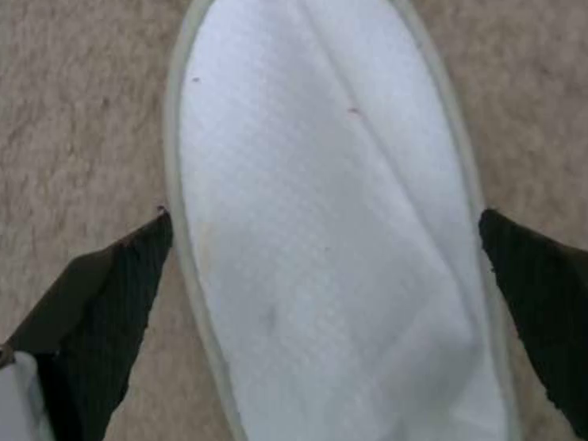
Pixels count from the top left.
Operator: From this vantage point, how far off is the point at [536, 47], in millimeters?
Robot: around 141 millimeters
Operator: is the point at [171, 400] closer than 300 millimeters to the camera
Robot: yep
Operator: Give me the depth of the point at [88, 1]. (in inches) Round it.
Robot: around 7 inches
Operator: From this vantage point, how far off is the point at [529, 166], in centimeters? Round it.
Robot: around 14 centimeters
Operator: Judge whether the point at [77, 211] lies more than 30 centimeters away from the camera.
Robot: nope
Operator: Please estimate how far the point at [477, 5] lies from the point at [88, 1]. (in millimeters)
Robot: around 166 millimeters
